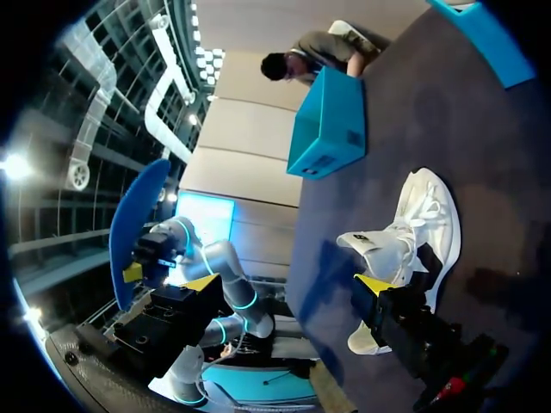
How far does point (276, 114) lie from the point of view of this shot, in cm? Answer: 226.2 cm
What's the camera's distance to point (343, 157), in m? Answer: 0.491 m
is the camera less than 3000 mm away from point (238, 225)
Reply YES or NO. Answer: YES
